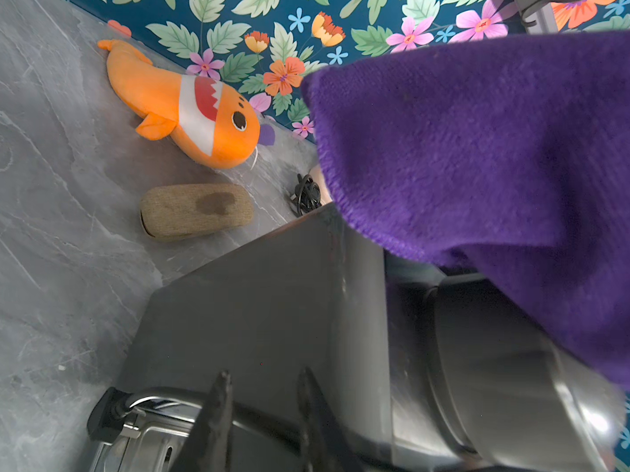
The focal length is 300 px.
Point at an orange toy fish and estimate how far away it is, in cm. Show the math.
Position in the image: (189, 107)
Endpoints: (109, 80), (257, 142)
Apparent span = √((257 - 109)² + (142 - 80)²) = 160 px
Real span ≈ 19.1 cm
Depth = focal length · real span / apparent span = 300 · 19.1 / 160 = 35.8 cm
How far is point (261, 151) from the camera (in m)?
0.544
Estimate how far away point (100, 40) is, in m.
0.390
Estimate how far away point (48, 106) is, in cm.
32.5
